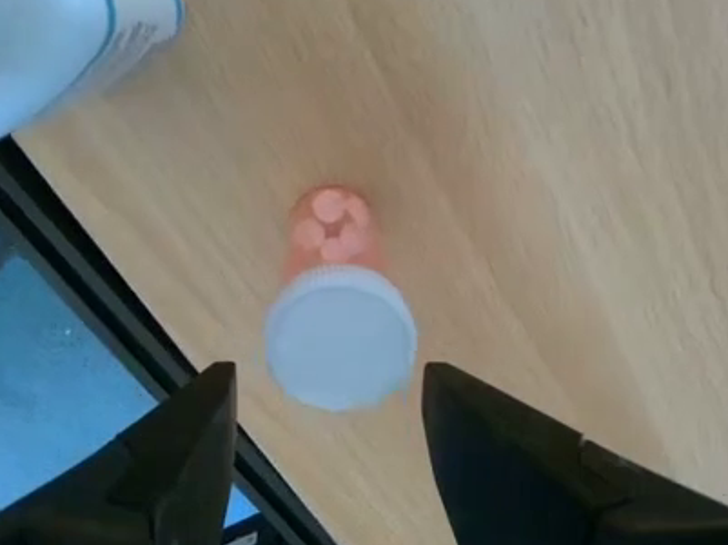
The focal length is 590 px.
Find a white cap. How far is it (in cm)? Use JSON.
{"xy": [342, 324], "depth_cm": 9.8}
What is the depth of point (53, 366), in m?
1.232
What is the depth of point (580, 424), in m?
0.177
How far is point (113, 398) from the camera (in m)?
1.265
